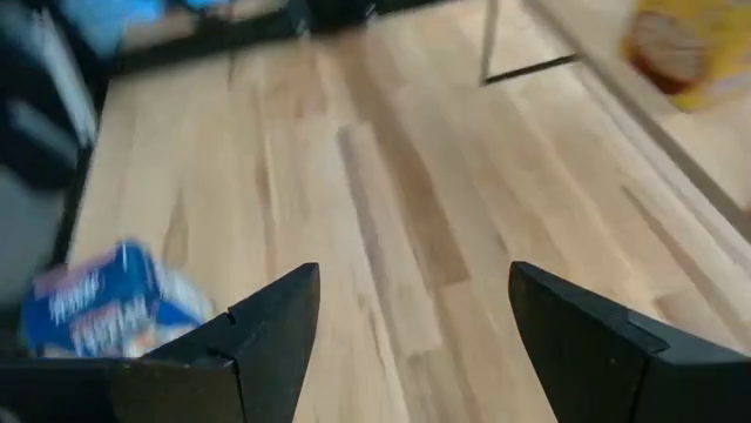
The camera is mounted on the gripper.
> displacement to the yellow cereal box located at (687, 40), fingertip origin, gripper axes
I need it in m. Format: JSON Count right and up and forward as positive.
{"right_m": 0.171, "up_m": 0.072, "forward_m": 0.151}
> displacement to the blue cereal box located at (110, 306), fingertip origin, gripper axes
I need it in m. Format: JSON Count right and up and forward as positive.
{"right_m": -0.188, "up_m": -0.088, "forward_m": 0.112}
